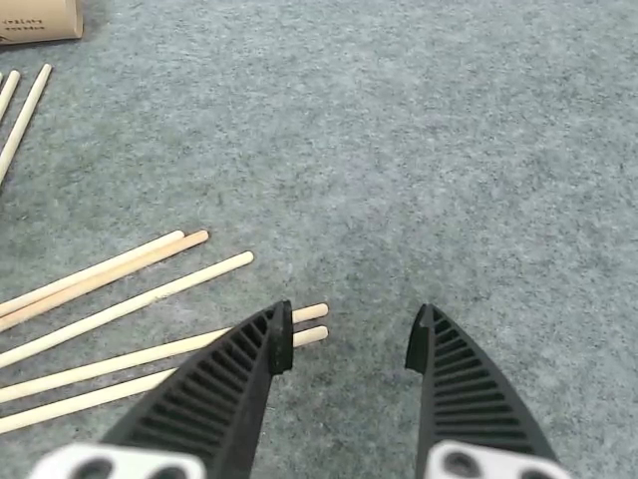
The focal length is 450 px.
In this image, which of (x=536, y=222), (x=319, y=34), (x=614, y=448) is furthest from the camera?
(x=319, y=34)

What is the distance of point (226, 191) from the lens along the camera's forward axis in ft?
0.753

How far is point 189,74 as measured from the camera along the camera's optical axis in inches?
11.00

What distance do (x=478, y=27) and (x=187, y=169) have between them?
0.215 m

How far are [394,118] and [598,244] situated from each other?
0.122m

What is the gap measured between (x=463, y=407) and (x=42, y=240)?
0.203 m

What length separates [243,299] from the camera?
0.646 feet

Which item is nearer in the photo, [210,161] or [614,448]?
[614,448]

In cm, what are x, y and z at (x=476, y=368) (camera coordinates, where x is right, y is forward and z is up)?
(3.6, 10.2, -3.0)

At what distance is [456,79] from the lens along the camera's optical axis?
0.276 m

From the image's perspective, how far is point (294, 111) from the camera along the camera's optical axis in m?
0.262

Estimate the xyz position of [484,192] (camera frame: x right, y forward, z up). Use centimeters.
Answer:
(8.5, 22.9, 2.2)

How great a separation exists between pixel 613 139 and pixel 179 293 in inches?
9.42

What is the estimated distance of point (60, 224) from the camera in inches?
8.61

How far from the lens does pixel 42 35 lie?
288 mm

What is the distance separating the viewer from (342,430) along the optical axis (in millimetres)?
169

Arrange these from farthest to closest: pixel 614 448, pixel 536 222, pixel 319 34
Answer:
pixel 319 34
pixel 536 222
pixel 614 448

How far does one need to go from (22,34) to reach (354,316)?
10.81 inches

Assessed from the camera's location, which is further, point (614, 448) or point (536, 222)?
point (536, 222)

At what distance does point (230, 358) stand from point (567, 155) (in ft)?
0.709

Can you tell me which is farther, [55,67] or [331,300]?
[55,67]

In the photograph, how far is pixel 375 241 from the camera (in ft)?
0.700

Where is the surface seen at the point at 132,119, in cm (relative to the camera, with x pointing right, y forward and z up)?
(-10.4, 25.8, 6.6)
